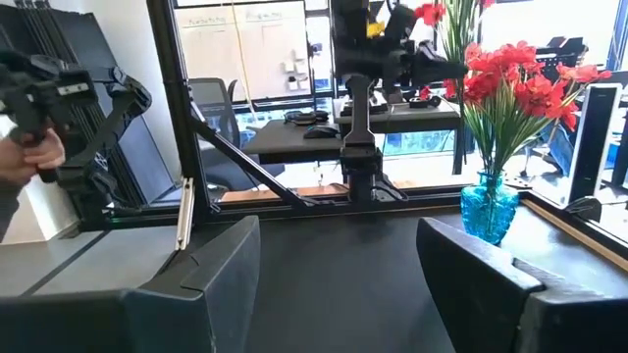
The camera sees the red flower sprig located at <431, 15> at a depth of 47.3 centimetres.
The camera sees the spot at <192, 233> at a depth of 67.9 centimetres.
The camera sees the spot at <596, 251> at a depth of 51.5 centimetres.
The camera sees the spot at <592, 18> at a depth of 313.2 centimetres.
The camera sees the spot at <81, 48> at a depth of 269.4 centimetres.
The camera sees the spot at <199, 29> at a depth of 313.8 centimetres.
